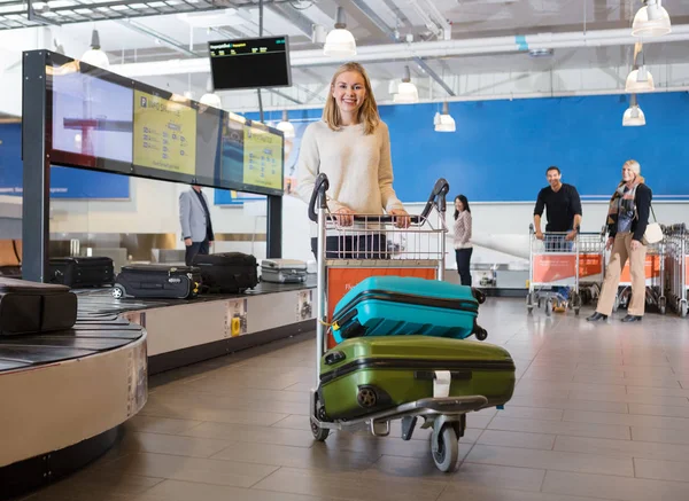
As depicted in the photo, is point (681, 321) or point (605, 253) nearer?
point (681, 321)

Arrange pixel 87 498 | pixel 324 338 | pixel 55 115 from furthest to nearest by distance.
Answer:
pixel 55 115 > pixel 324 338 > pixel 87 498

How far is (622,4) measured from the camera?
11852 millimetres

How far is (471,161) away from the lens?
52.5 feet

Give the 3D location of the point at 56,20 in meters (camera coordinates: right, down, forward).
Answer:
(-4.33, -3.47, 11.82)

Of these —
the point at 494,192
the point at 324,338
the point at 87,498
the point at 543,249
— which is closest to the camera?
the point at 87,498

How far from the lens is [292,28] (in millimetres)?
13648

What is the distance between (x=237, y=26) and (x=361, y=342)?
11.5 metres

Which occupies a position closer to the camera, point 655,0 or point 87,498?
point 87,498

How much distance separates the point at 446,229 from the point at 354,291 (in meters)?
0.59

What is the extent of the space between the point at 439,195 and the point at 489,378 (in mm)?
891

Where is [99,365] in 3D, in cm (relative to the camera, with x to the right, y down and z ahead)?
(-86, 40, 276)

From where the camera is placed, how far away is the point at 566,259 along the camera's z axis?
33.0 feet

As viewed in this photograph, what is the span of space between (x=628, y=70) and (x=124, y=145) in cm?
1226

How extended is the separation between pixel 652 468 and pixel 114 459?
1.91m

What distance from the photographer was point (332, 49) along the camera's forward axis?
8570 millimetres

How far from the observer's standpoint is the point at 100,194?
44.4ft

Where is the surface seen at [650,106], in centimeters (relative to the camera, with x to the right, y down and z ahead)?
(585, -277, 1502)

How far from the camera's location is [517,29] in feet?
44.3

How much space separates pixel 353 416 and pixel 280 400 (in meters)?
1.32

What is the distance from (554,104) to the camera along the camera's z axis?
51.2 feet

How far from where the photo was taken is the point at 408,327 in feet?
9.54

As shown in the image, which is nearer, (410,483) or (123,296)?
(410,483)
